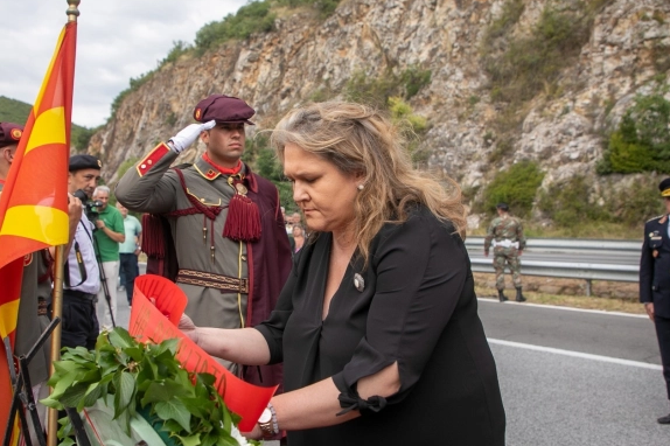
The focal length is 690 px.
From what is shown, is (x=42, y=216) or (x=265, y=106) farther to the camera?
(x=265, y=106)

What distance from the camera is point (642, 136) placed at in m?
20.3

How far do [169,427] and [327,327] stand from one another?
2.00 ft

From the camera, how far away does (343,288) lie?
2.02 meters

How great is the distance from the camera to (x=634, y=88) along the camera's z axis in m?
22.0

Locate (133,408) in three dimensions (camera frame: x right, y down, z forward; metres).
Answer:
(-0.44, 0.40, 1.54)

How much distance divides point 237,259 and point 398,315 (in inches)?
85.5

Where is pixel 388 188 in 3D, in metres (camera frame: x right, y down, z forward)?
(0.16, -0.10, 2.03)

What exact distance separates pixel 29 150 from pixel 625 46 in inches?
934

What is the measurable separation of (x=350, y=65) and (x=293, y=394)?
34.8 metres

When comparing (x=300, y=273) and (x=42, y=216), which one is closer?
(x=300, y=273)

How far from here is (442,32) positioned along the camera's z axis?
3081 centimetres

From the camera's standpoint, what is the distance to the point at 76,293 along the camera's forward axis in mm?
4893

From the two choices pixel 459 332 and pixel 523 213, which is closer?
pixel 459 332

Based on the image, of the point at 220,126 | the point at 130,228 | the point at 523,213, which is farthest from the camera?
the point at 523,213

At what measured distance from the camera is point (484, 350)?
78.7 inches

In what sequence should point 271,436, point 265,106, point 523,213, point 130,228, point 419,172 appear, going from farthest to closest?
point 265,106
point 523,213
point 130,228
point 419,172
point 271,436

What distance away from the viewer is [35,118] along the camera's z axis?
9.51ft

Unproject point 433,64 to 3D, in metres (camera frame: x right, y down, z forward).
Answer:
(4.40, -7.05, 30.66)

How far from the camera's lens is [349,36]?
36.3m

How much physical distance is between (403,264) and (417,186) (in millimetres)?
317

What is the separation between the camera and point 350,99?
2.36 m

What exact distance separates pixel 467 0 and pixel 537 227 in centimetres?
1325
